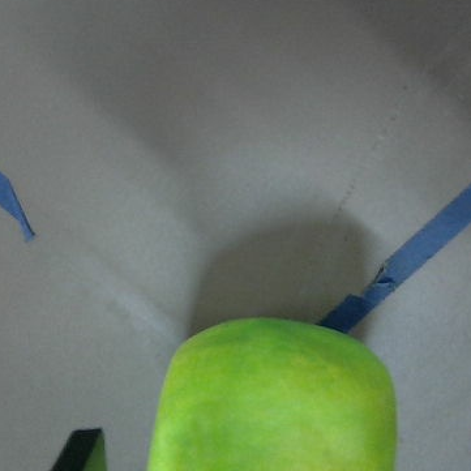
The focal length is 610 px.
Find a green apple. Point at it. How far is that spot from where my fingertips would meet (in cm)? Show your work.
Where the fingertips would meet: pixel (286, 439), depth ~ 16.0 cm
Green apple: pixel (274, 439), depth ~ 15.6 cm
Forward = object depth - fingertip depth = 15.6 - 16.0 = -0.4 cm
Right of the fingertips ~ -0.3 cm
Down from the fingertips ~ -0.1 cm
Straight-line distance = sqrt(forward**2 + right**2 + down**2) = sqrt((-0.4)**2 + (-0.3)**2 + (-0.1)**2) = 0.5 cm
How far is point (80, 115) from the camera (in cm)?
19.4
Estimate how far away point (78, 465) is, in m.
0.127
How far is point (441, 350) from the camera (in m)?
0.212
